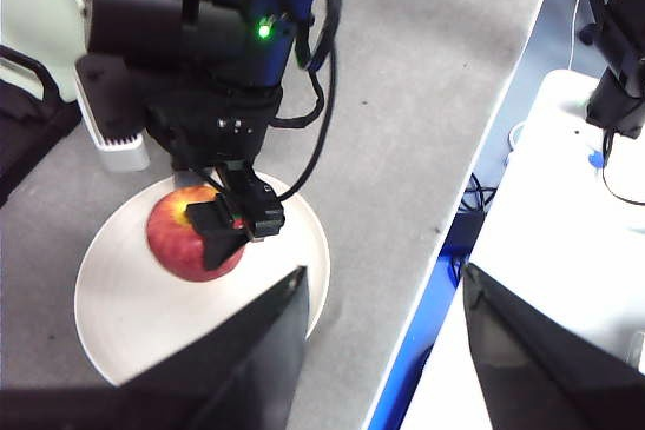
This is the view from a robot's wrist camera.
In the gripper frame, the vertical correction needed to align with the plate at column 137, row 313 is 0.188 meters down.
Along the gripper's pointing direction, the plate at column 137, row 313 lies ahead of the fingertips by 0.255 meters.
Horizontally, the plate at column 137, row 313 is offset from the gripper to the left.
